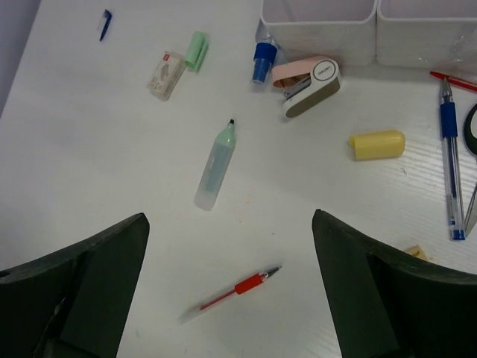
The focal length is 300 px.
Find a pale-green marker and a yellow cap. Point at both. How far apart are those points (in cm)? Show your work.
Pale-green marker: pixel (224, 145), depth ≈ 32.4 cm
Yellow cap: pixel (388, 143), depth ≈ 24.9 cm
Offset across the image ≈ 14.3 cm
Depth offset = 32.4 - 24.9 = 7.5 cm
Straight-line distance = √(offset across the image² + depth offset²) = √(14.3² + 7.5²) = 16.1 cm
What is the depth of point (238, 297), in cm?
30.4
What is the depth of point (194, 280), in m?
0.33
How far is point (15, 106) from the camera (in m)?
0.54
